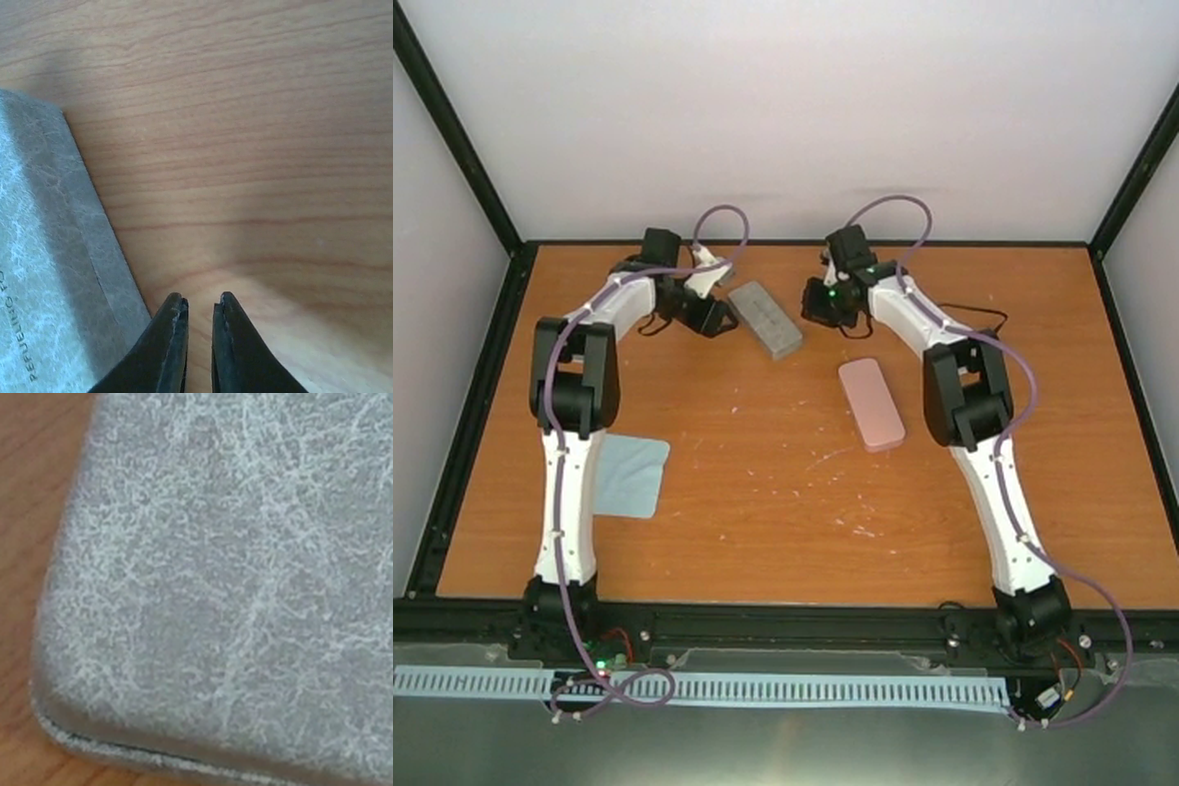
How far into the scene is point 44,736, counting from the camera? [centimeters]
10.3
How far into the scene is point 221,562, counting from the camera? [centimeters]
8.1
How far into the scene is point 147,667, counting from the camera? [centimeters]
7.6
How far into the scene is point 312,631, counting from the camera? [centimeters]
7.9
How far into the scene is point 341,754, counting from the camera? [centimeters]
7.5
How far into the scene is point 281,643, counting from the camera? [centimeters]
7.8
What is the distance between point 33,720 and point 312,631, measured point to point? [centimeters]
4.6
What's the camera depth reading for point 33,720? [centimeters]
10.3
